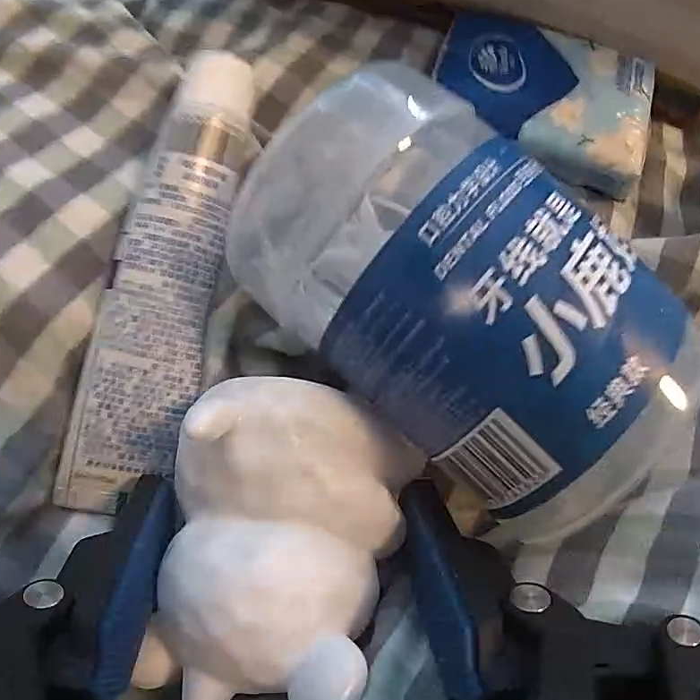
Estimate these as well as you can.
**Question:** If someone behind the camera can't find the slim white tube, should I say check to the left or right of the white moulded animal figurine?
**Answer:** Left.

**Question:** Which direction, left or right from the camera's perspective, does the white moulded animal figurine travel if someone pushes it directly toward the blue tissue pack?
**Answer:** Right.

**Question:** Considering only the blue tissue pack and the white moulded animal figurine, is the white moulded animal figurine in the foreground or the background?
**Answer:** The foreground.

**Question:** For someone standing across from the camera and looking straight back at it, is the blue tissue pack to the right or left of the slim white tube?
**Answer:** Left.

